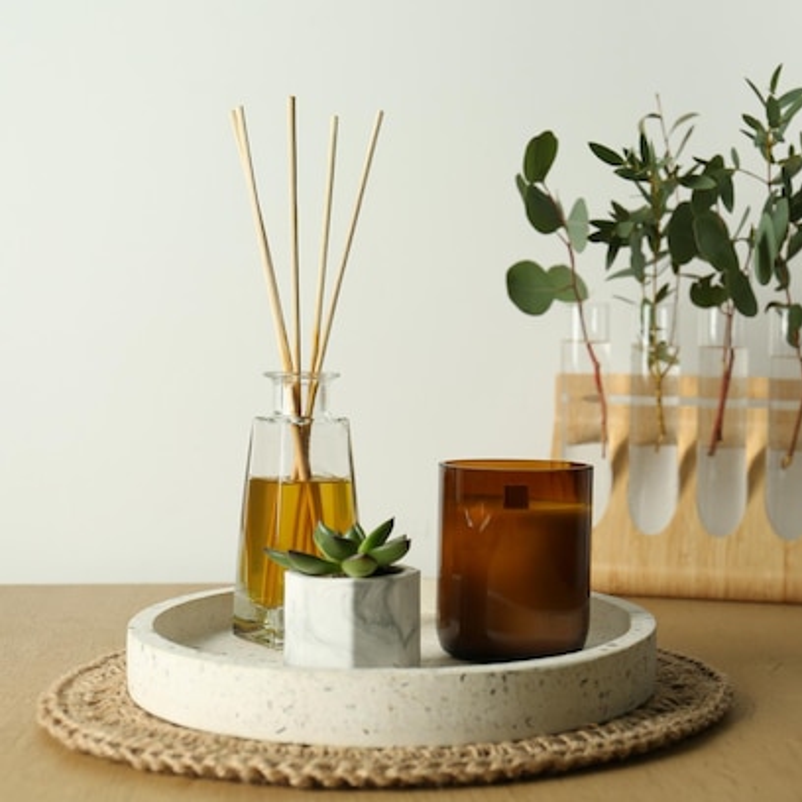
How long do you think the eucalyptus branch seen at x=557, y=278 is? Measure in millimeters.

210 mm

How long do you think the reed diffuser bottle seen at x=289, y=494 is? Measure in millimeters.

146 mm

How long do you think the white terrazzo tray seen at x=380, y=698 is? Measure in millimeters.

241 mm

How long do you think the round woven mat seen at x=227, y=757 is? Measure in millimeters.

309 mm

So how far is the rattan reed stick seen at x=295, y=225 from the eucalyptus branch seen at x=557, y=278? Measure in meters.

0.315 m

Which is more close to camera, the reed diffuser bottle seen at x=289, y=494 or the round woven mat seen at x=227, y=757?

the round woven mat

